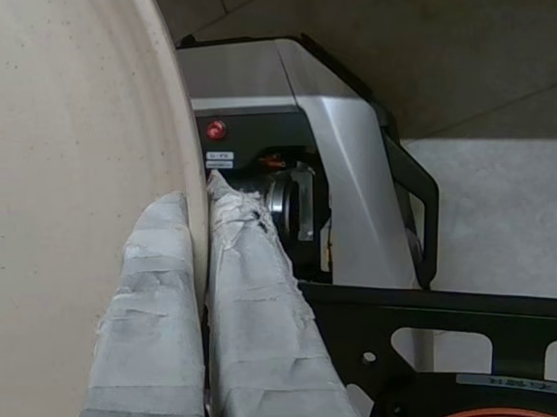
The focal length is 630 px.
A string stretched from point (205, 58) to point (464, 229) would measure 538 millimetres.
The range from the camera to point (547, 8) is 1031 millimetres.
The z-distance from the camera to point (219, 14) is 1154 millimetres.
